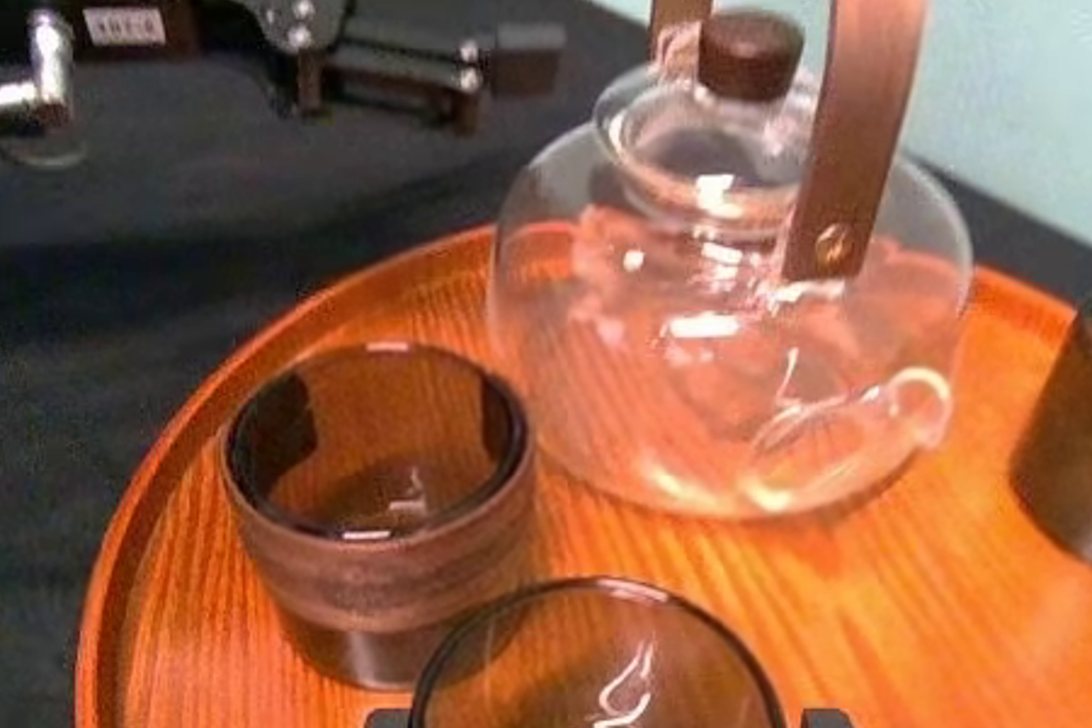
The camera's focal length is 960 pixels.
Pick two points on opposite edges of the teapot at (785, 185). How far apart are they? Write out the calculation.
Real size ~ 12.4 cm
Edge pixels: (513, 185), (937, 185)
Size in pixels = 937 - 513 = 424 px
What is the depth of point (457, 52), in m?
0.246
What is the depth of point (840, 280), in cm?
23.2
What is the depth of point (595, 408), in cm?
25.5
